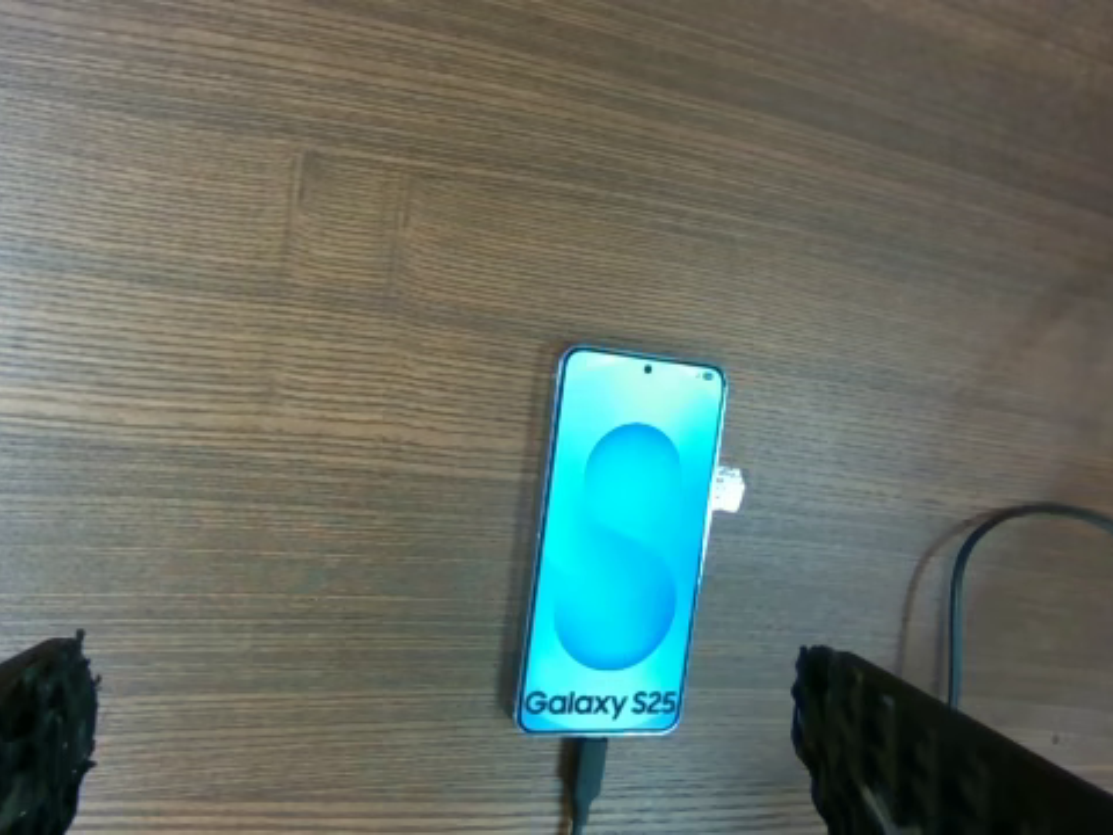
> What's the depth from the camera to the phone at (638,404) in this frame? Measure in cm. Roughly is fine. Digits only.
28
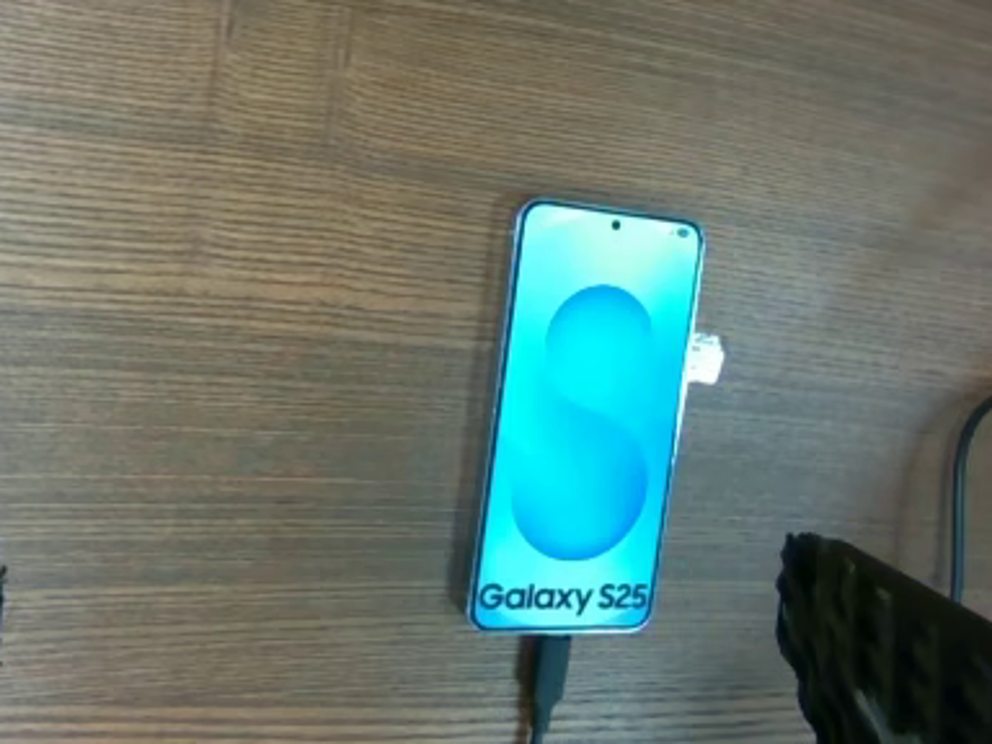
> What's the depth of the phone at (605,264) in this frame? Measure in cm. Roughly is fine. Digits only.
28
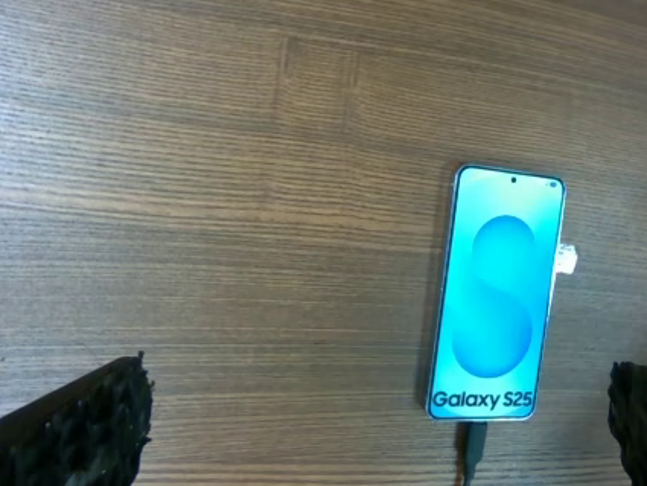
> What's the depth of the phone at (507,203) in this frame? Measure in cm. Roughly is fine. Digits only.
28
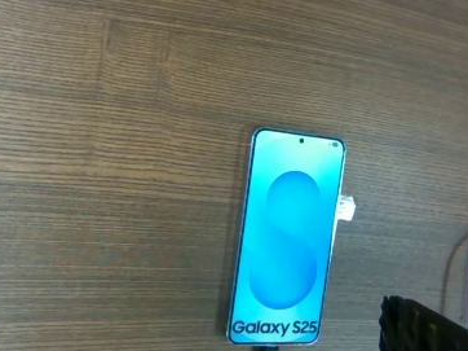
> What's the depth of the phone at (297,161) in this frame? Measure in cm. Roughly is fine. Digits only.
28
